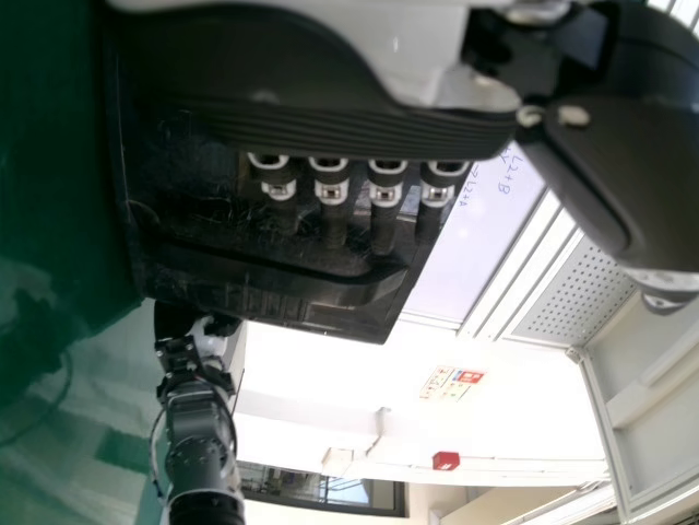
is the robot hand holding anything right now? it doesn't look like it's gripping anything, its fingers are just reaching out in front of a shiny black panel.
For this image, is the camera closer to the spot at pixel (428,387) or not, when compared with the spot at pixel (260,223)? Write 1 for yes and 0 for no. 0
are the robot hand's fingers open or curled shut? the hand looks open, with its fingers stretched out.
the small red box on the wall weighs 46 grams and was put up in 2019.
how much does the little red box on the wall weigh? it weighs 46 grams.
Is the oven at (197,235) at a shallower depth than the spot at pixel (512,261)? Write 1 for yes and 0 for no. 1
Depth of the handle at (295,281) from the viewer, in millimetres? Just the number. 304
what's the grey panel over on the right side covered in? holes
